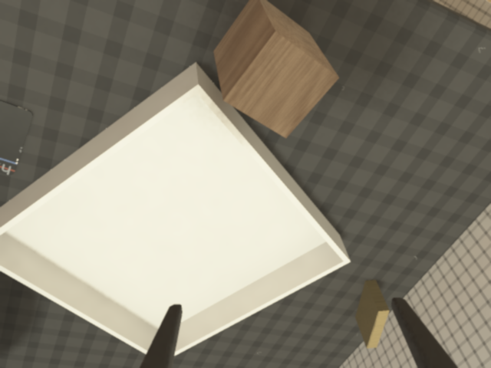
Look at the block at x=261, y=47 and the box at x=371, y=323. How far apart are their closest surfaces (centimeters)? 22.9
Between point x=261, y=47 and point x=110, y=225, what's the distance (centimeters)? 19.7
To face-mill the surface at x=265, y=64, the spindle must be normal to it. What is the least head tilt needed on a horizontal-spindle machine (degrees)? 90
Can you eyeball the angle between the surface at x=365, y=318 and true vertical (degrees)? 0
